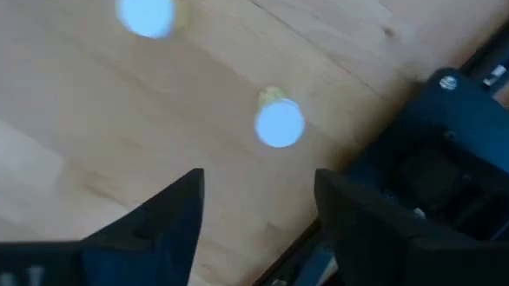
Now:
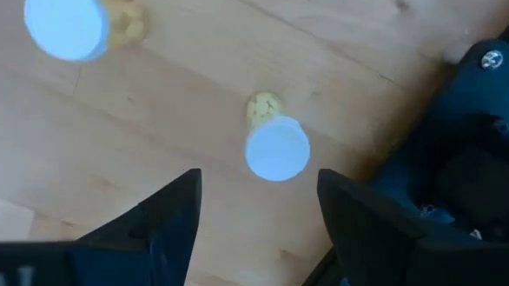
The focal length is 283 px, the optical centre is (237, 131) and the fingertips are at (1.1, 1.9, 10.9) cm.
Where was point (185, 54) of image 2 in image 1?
[217, 47]
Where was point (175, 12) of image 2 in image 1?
[215, 12]
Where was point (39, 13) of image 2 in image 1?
[132, 0]
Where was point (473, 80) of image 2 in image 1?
[433, 97]
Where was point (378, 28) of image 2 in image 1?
[368, 47]
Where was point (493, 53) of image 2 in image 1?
[449, 78]
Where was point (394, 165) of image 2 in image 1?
[366, 159]
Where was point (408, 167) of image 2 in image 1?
[377, 162]
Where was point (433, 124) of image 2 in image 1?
[399, 127]
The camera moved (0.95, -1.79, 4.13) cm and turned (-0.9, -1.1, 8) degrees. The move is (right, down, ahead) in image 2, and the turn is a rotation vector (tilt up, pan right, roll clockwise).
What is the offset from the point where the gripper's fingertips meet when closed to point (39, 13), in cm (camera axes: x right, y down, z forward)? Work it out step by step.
In image 1: (132, 0)
Lens distortion: small
Corrected for the turn = (132, 0) rotated by (0.9, 1.1, -8) degrees = (120, 11)
Shift in x = 120 - 39 = 81 px
Pixels from centre = 120 - 237 = -117 px
Depth = (focal length * move right - pixels from centre * move ahead) / shift = (283 * 0.95 - (-117) * 4.13) / 81 = (268.85 - (-483.21)) / 81 = 752.06 / 81 = 9.3 cm
Right of the camera = (x - centre x) * depth / focal length = (39 - 237) * 9.3 / 283 = -6.5 cm
Down from the camera = (y - centre y) * depth / focal length = (13 - 131) * 9.3 / 283 = -3.9 cm
From the fingertips = (right, down, depth) - fingertips = (-6.5, -3.9, 9.3) - (1.1, 1.9, 10.9) = (-7.6, -5.8, -1.6) cm
Would the fingertips close on that exact spot? no
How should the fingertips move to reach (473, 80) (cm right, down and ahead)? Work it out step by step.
In image 1: (433, 97)
Lens distortion: small
Corrected for the turn = (433, 97) rotated by (0.9, 1.1, -8) degrees = (435, 64)
Shift in x = 435 - 473 = -38 px
Pixels from centre = 435 - 237 = 198 px
Depth = (focal length * move right - pixels from centre * move ahead) / shift = (283 * 0.95 - 198 * 4.13) / (-38) = (268.85 - 817.74) / (-38) = -548.89 / (-38) = 14.4 cm
Right of the camera ≈ 12.2 cm
Down from the camera ≈ -2.6 cm
From the fingertips = (right, down, depth) - fingertips = (12.2, -2.6, 14.4) - (1.1, 1.9, 10.9) = (11.1, -4.5, 3.5) cm
Would the fingertips close on that exact spot? no
